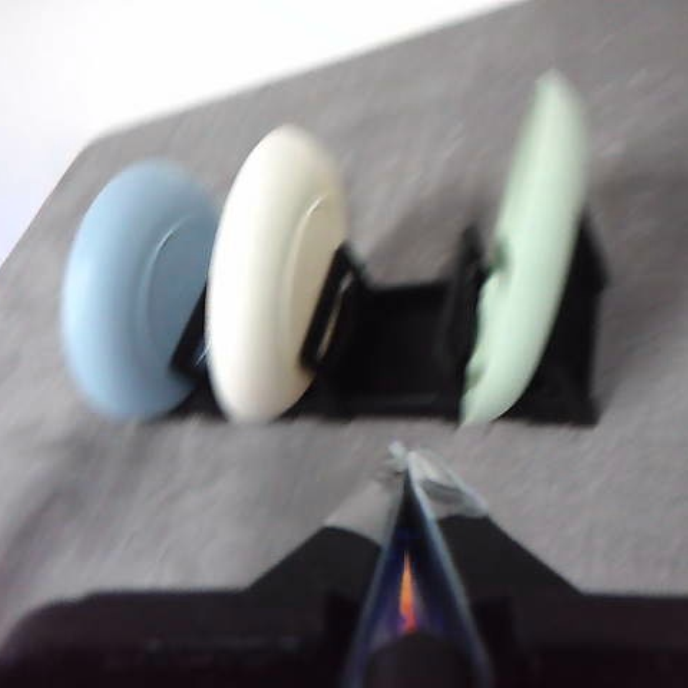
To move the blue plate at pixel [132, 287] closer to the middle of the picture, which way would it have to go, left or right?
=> right
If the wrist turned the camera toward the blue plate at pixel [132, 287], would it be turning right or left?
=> left
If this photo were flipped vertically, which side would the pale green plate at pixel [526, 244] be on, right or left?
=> right
